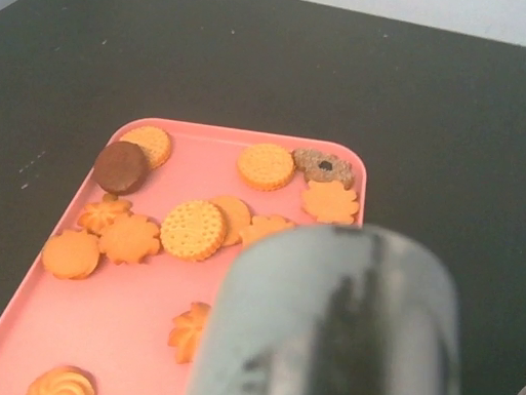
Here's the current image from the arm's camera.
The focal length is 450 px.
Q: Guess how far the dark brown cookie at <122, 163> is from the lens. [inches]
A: 14.0 inches
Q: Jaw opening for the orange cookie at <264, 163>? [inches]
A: 1.8 inches
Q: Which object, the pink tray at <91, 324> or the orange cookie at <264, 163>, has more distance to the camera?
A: The orange cookie
